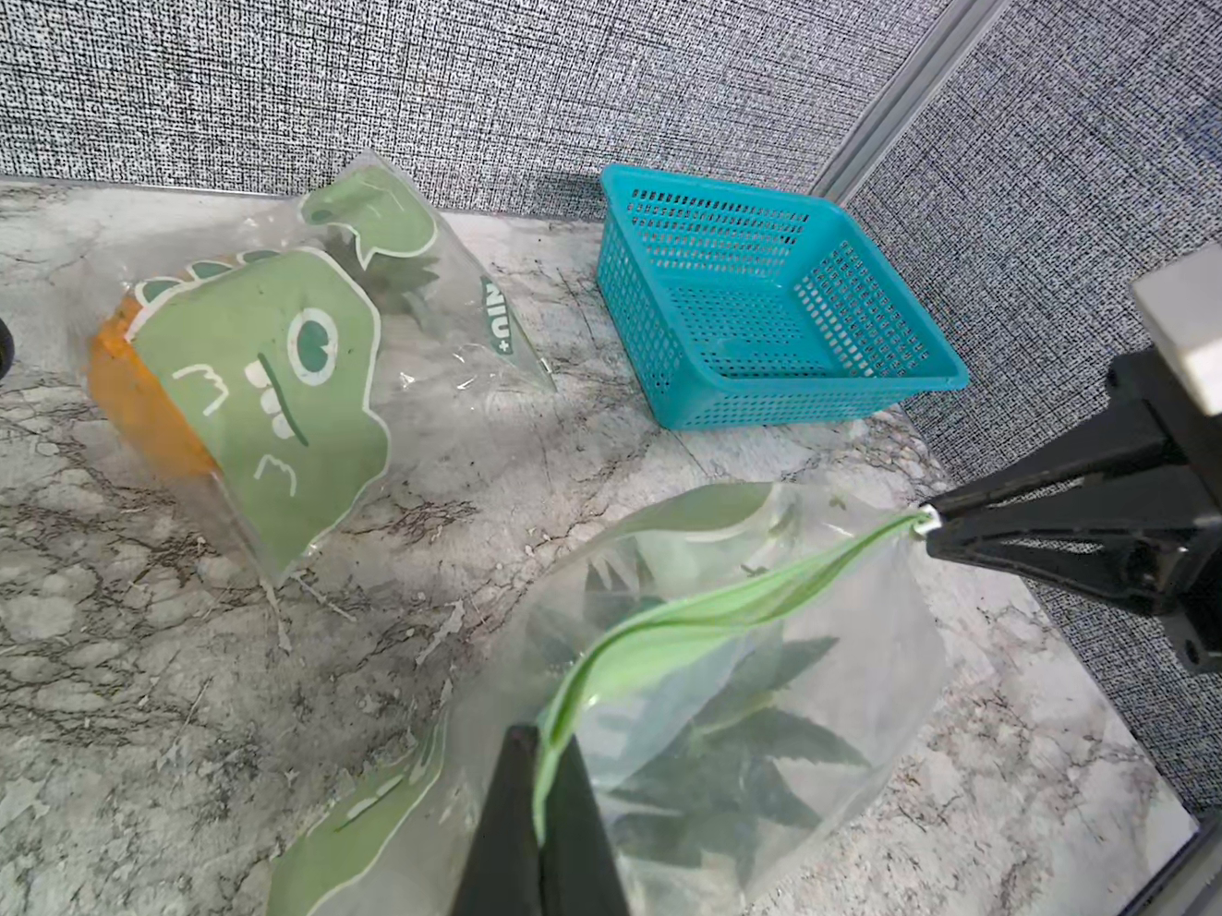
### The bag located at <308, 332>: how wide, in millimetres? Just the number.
263

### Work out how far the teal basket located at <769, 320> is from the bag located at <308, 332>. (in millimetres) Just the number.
541

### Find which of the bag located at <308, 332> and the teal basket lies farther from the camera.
teal basket

